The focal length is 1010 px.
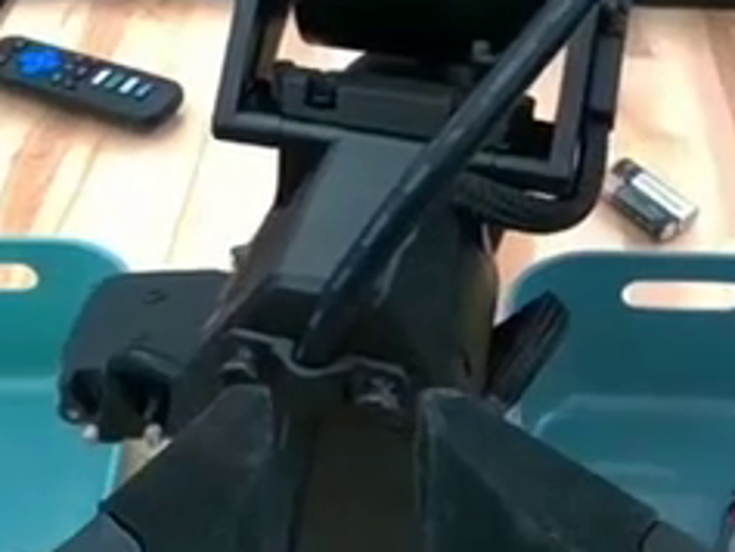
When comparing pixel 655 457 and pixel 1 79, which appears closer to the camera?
pixel 655 457

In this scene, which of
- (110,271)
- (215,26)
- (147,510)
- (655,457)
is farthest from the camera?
(215,26)

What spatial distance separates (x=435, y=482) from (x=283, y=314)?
88mm

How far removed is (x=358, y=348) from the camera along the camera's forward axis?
0.593ft

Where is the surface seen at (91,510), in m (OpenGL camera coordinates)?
(-0.115, -0.097, -0.407)

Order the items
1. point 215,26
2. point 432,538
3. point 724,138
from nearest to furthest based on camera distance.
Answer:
point 432,538
point 724,138
point 215,26

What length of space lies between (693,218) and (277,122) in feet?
1.191

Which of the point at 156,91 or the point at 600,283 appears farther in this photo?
the point at 156,91

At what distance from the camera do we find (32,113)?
1.959 feet

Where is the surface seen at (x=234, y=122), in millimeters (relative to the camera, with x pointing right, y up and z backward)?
(-30, 34, -218)

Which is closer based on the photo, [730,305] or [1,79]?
[730,305]

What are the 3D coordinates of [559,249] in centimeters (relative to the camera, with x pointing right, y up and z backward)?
(9.4, 1.3, -51.8)

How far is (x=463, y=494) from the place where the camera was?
8.7cm

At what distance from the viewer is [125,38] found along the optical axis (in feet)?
2.147

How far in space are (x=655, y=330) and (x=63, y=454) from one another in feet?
0.831

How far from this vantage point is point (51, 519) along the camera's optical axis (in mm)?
403

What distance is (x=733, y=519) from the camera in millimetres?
405

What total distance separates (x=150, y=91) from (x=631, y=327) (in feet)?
1.022

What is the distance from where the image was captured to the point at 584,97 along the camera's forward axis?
0.218 meters

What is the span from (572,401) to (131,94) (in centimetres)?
31.0

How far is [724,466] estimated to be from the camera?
0.426 meters

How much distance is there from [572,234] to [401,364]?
36.3cm

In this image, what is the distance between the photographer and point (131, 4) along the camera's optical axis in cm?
68.5
